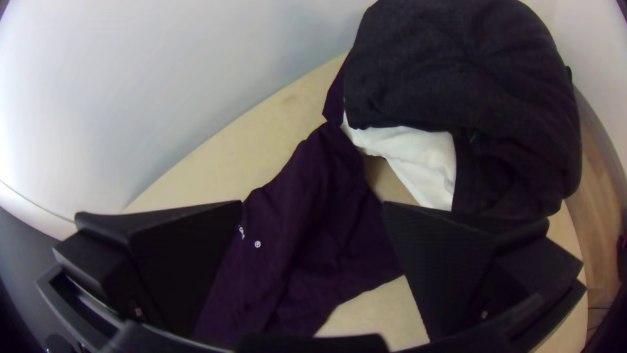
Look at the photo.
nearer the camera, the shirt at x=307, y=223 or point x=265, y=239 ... The shirt at x=307, y=223.
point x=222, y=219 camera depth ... 83mm.
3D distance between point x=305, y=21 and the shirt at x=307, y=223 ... 376mm.
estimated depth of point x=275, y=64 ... 459mm.
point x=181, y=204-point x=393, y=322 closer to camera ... Point x=393, y=322.
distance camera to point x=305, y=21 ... 401mm.
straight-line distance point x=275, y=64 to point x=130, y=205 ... 722mm.
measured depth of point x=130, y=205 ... 601mm.
